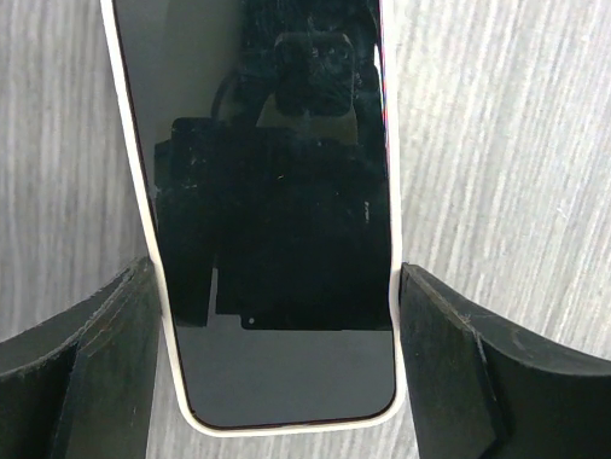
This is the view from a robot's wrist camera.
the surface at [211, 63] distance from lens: 12.1 cm
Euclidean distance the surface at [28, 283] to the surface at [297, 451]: 11.4 cm
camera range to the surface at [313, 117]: 12.7 cm
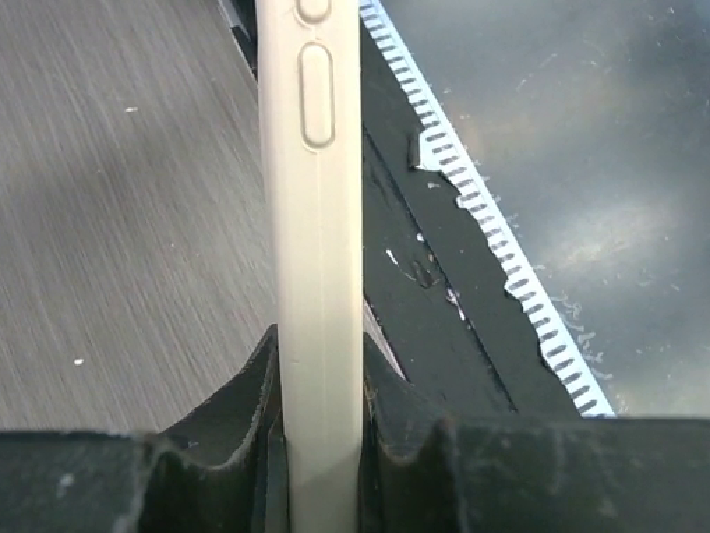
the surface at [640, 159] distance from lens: 46.6 cm
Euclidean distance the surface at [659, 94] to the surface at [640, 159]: 7.3 cm
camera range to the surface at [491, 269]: 40.8 cm
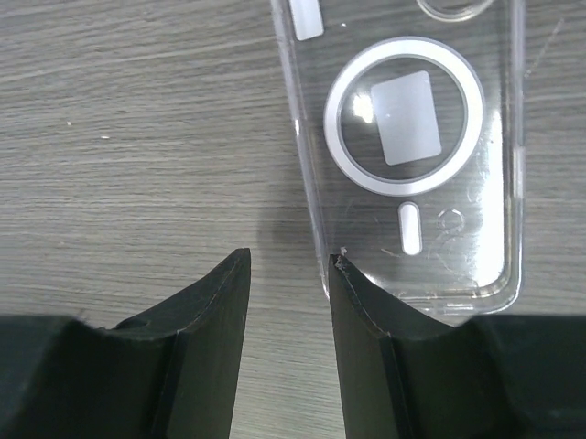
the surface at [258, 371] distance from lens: 19.1 cm
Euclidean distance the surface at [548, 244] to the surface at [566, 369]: 12.2 cm
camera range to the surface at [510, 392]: 3.1 cm
